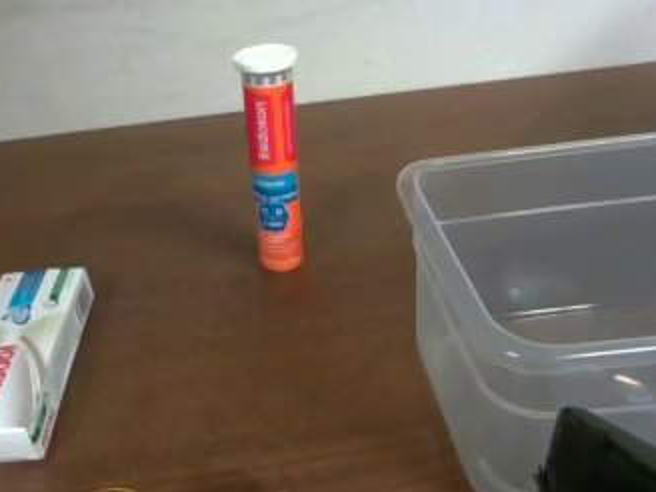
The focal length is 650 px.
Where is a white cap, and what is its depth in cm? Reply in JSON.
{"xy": [269, 57], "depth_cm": 34.2}
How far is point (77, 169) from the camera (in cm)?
55.8
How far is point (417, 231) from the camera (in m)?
0.270
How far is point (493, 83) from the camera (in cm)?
62.1
